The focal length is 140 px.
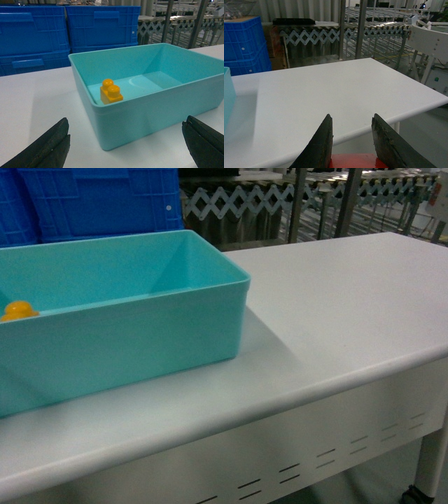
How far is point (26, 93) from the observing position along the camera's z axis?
393mm

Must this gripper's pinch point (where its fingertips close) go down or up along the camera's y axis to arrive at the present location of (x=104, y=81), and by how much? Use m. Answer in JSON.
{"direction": "up", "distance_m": 0.035}

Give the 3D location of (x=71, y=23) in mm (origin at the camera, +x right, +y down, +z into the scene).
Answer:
(-170, -251, 548)

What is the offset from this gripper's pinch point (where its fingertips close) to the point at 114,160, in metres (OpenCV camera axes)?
(-0.010, 0.092, 0.119)

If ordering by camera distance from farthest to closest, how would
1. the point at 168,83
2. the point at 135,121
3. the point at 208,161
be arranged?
the point at 168,83
the point at 135,121
the point at 208,161

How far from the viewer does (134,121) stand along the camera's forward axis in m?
0.215

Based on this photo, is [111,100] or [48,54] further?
[48,54]

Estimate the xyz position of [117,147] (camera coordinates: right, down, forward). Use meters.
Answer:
(0.004, 0.102, 0.239)

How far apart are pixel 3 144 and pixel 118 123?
0.695 ft

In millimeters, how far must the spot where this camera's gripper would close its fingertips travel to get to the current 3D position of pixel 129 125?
122

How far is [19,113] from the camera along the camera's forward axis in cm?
32.1

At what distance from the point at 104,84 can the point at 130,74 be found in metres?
0.168

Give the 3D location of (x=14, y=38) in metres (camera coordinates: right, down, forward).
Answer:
(-0.345, -0.166, 0.480)

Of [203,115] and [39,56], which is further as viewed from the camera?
[39,56]

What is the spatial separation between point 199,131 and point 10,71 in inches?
24.75

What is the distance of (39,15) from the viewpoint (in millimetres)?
470

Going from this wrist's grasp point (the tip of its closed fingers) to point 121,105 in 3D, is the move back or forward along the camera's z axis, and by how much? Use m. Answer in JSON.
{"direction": "forward", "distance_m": 0.080}

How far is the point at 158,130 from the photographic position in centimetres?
26.9

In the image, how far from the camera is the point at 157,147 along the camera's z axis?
0.781 ft

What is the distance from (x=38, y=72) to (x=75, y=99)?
246 millimetres

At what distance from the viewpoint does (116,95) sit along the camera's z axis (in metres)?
0.286

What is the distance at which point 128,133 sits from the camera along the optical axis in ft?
0.748

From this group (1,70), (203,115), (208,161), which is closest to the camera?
(208,161)

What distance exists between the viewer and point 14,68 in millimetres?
523

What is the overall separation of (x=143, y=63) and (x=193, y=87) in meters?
0.240

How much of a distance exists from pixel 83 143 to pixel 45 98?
0.629 ft

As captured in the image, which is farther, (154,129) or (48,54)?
(48,54)
